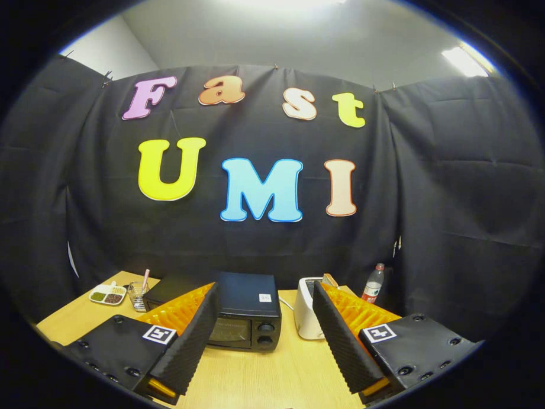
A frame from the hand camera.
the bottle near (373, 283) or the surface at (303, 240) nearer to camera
the bottle near (373, 283)

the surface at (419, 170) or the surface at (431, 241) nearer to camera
the surface at (431, 241)

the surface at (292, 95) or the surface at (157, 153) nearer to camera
the surface at (157, 153)

